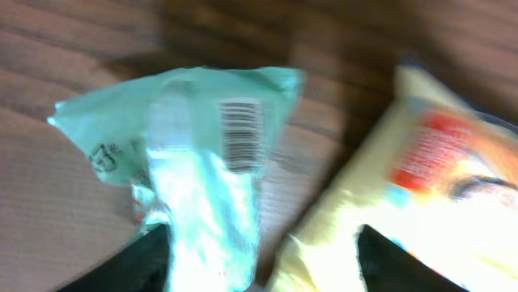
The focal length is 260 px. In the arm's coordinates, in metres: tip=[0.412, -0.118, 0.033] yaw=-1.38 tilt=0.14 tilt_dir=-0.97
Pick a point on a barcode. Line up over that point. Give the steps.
Barcode: pixel (241, 113)
Going straight down, the gripper lands at: (249, 185)
Error right in the picture ≈ -0.004 m
Error up in the picture ≈ 0.046 m
Picture right, in the arm's axes = (cos(yaw), sin(yaw)) = (cos(-1.38), sin(-1.38)) = (0.190, -0.982)
Picture up, in the arm's axes = (-sin(yaw), cos(yaw)) = (0.982, 0.190)
Move = error right × picture right + error up × picture up = -0.004 × (0.190, -0.982) + 0.046 × (0.982, 0.190) = (0.044, 0.013) m
Goal = tip + move = (0.412, -0.118) + (0.044, 0.013) = (0.456, -0.105) m
Length of the move = √(0.044² + 0.013²) = 0.046 m
Lined up to begin with (within 0.02 m)? 0.046 ≥ 0.02, so no
